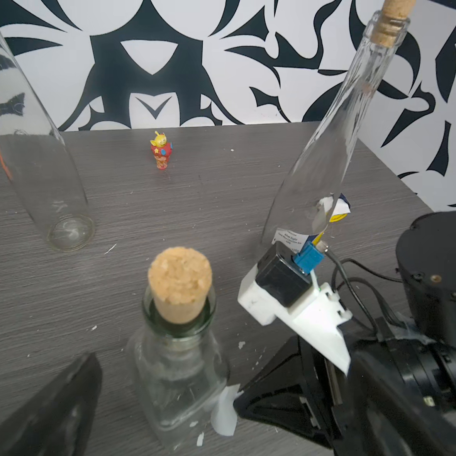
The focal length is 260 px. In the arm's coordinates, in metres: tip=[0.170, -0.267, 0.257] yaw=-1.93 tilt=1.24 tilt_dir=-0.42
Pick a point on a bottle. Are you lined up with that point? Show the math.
Bottle: pixel (28, 150)
Going straight down, the gripper lands at: (184, 445)
Offset right in the picture ≈ -0.199 m
Offset up in the picture ≈ 0.221 m
Picture right, in the arm's axes = (cos(yaw), sin(yaw)) = (cos(-1.93), sin(-1.93)) = (-0.352, -0.936)
Picture up, in the arm's axes = (-sin(yaw), cos(yaw)) = (0.936, -0.352)
Move = offset right * picture right + offset up * picture up = -0.199 * (-0.352, -0.936) + 0.221 * (0.936, -0.352) = (0.277, 0.108) m
Goal = tip + move = (0.170, -0.267) + (0.277, 0.108) = (0.447, -0.159) m
Distance to move = sqrt(0.277^2 + 0.108^2) = 0.297 m
Lined up (within 0.02 m)? 0.297 >= 0.02, so no
